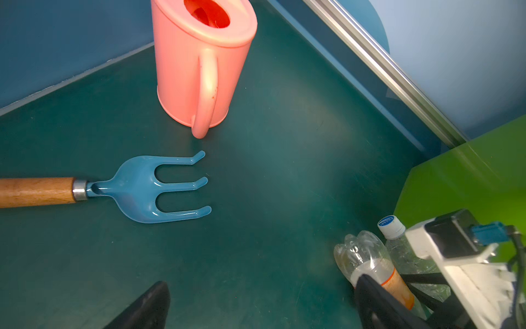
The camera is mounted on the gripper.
Query: Does the pink watering can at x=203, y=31 lie on the left-hand or right-hand side of the gripper?
Result: To center on the pink watering can, the arm must translate left.
Query: Tell me how far into the scene the pink watering can sits, measured from the camera.
Result: The depth of the pink watering can is 14.7 cm.
